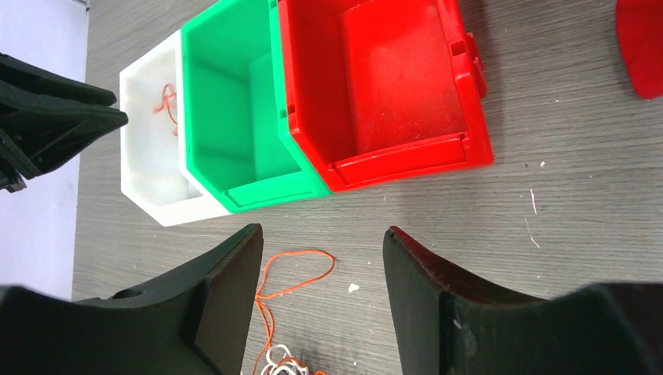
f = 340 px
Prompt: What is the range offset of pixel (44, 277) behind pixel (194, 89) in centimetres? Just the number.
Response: 34.1

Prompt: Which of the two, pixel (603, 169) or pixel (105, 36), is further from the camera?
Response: pixel (105, 36)

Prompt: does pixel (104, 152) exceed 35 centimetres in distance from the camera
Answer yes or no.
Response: yes

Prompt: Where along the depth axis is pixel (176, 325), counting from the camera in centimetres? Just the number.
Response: 6.6

